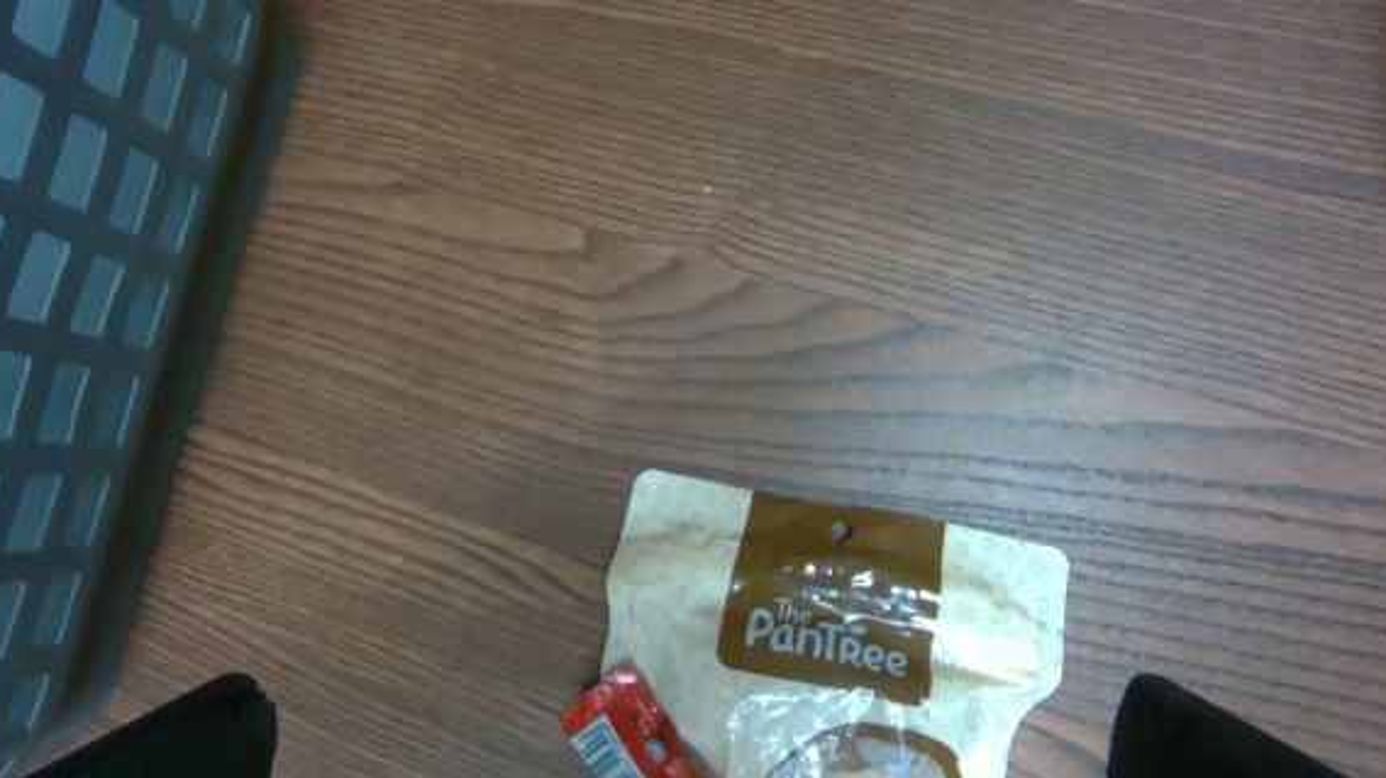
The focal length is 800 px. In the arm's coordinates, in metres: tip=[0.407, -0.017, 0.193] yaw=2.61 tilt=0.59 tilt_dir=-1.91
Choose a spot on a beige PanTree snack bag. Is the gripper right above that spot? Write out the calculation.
Beige PanTree snack bag: at (835, 632)
Going straight down, the gripper lands at: (742, 597)
Gap right in the image: about 0.033 m
Gap up in the image: about -0.011 m
Image right, in the arm's axes = (cos(yaw), sin(yaw)) = (cos(2.61), sin(2.61)) = (-0.862, 0.507)
Image up, in the arm's axes = (-sin(yaw), cos(yaw)) = (-0.507, -0.862)
Move = gap right * image right + gap up * image up = 0.033 * (-0.862, 0.507) + (-0.011) * (-0.507, -0.862) = (-0.023, 0.026) m
Goal = tip + move = (0.407, -0.017) + (-0.023, 0.026) = (0.384, 0.009) m
Length of the move = sqrt((-0.023)^2 + 0.026^2) = 0.035 m
Lined up (within 0.02 m)? 0.035 >= 0.02, so no
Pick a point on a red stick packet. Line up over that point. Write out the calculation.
Red stick packet: at (618, 728)
Going straight down, the gripper lands at: (742, 597)
Gap right in the image: about -0.043 m
Gap up in the image: about -0.045 m
Image right, in the arm's axes = (cos(yaw), sin(yaw)) = (cos(2.61), sin(2.61)) = (-0.862, 0.507)
Image up, in the arm's axes = (-sin(yaw), cos(yaw)) = (-0.507, -0.862)
Move = gap right * image right + gap up * image up = -0.043 * (-0.862, 0.507) + (-0.045) * (-0.507, -0.862) = (0.060, 0.017) m
Goal = tip + move = (0.407, -0.017) + (0.060, 0.017) = (0.467, 0.000) m
Length of the move = sqrt(0.060^2 + 0.017^2) = 0.062 m
Lined up already (within 0.02 m)? 0.062 >= 0.02, so no
